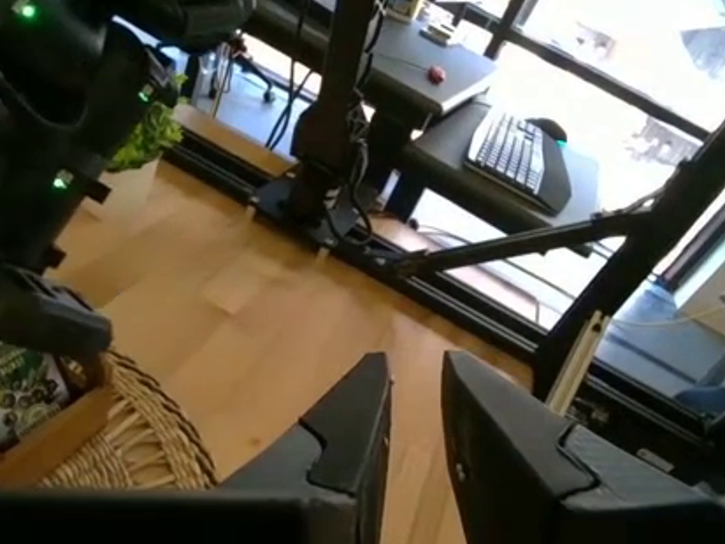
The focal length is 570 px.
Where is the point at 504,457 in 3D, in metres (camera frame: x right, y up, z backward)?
(0.018, -0.023, -0.071)

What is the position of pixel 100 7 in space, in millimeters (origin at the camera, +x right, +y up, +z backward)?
(-117, 118, -250)

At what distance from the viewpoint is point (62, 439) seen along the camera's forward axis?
36.4 cm

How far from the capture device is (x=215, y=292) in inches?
23.33

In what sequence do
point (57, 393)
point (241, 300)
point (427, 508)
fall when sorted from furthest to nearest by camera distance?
point (241, 300) > point (427, 508) > point (57, 393)

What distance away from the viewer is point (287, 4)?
1.10 m

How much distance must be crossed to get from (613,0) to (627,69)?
36.3cm

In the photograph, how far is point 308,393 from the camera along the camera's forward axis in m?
0.53

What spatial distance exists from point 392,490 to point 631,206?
396 mm

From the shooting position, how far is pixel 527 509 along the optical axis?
0.07 metres

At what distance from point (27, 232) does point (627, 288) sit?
0.59 m

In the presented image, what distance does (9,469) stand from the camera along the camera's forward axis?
0.33m

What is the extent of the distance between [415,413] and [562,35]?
3177 mm

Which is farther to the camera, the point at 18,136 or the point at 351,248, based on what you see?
the point at 351,248

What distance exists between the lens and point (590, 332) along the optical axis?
0.65 meters

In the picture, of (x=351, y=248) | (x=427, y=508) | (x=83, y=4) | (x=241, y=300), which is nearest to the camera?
(x=83, y=4)

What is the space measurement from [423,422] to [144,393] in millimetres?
269

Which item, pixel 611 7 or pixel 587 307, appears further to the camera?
pixel 611 7

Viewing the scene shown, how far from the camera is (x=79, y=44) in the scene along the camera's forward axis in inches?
9.34

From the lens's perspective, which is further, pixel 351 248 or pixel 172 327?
pixel 351 248

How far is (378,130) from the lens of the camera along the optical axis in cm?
113.3

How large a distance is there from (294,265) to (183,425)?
0.928ft

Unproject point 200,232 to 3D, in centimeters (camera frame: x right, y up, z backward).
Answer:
(-19.1, 4.6, -66.7)
